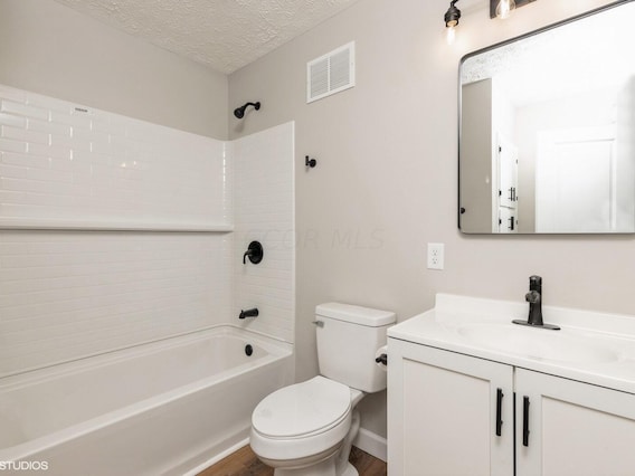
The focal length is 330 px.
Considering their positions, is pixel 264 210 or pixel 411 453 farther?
pixel 264 210

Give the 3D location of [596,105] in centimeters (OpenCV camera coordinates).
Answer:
(100, -48, 119)

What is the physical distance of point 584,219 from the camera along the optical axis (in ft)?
3.97

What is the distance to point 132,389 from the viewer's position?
2.01 meters

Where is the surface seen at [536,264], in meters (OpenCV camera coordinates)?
(0.87, 0.11, 1.31)

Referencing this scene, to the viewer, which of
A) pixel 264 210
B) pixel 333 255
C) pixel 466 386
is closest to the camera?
pixel 466 386

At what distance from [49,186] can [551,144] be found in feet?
7.97

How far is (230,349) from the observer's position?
97.4 inches

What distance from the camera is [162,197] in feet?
7.36

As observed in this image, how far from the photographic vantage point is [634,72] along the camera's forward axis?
113 cm

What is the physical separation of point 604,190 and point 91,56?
267 cm

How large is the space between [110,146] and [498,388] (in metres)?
2.32

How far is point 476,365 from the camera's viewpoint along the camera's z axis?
101cm

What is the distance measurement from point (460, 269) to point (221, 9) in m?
1.92

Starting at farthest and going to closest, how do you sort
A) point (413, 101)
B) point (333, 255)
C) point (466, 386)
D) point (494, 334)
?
point (333, 255), point (413, 101), point (494, 334), point (466, 386)

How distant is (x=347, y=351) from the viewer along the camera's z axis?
65.6 inches

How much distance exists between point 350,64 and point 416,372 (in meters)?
1.64

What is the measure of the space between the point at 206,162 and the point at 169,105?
455mm

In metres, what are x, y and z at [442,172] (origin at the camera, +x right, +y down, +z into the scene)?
(0.59, -0.31, 1.54)

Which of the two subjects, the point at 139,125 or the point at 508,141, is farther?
the point at 139,125

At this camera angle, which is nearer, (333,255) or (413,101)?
(413,101)

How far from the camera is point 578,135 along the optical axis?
4.01 feet

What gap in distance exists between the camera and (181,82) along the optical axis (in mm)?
2366
